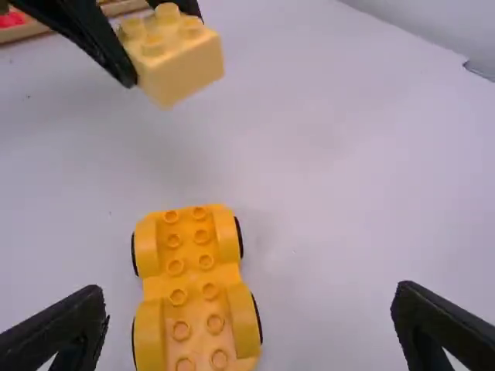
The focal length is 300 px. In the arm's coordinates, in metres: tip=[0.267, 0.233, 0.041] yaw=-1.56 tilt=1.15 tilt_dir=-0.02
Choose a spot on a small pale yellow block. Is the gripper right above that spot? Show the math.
Small pale yellow block: at (174, 52)
Where the gripper would land: (244, 342)
Error right in the image: about -0.030 m
Error up in the image: about 0.074 m
Image right, in the arm's axes = (cos(yaw), sin(yaw)) = (cos(-1.56), sin(-1.56)) = (0.011, -1.000)
Image up, in the arm's axes = (-sin(yaw), cos(yaw)) = (1.000, 0.011)
Move = error right * image right + error up * image up = -0.030 * (0.011, -1.000) + 0.074 * (1.000, 0.011) = (0.074, 0.031) m
Target = tip + move = (0.267, 0.233) + (0.074, 0.031) = (0.341, 0.264) m
Length of the move = sqrt(0.074^2 + 0.031^2) = 0.080 m
Lined up (within 0.02 m)? 0.080 >= 0.02, so no
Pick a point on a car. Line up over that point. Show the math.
Car: at (196, 322)
Where the gripper would land: (244, 342)
Error right in the image: about -0.023 m
Error up in the image: about 0.010 m
Image right, in the arm's axes = (cos(yaw), sin(yaw)) = (cos(-1.56), sin(-1.56)) = (0.011, -1.000)
Image up, in the arm's axes = (-sin(yaw), cos(yaw)) = (1.000, 0.011)
Move = error right * image right + error up * image up = -0.023 * (0.011, -1.000) + 0.010 * (1.000, 0.011) = (0.010, 0.023) m
Target = tip + move = (0.267, 0.233) + (0.010, 0.023) = (0.277, 0.256) m
Length of the move = sqrt(0.010^2 + 0.023^2) = 0.025 m
Lined up to begin with (within 0.02 m)? 0.025 >= 0.02, so no
